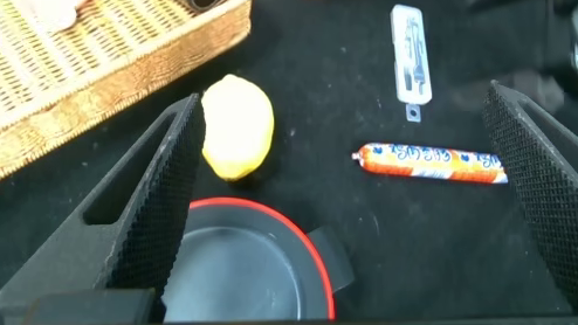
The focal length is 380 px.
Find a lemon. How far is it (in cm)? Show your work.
Location: (239, 113)
Endpoints: (236, 76), (239, 178)
Apparent span = √((239 − 236)² + (178 − 76)²) = 102 px
True span ≈ 8.3 cm
Distance from the camera = focal length × true span / apparent span = 380 × 8.3 / 102 = 30.9 cm
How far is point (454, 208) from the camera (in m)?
0.37
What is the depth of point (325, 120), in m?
0.38
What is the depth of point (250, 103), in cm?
30.7
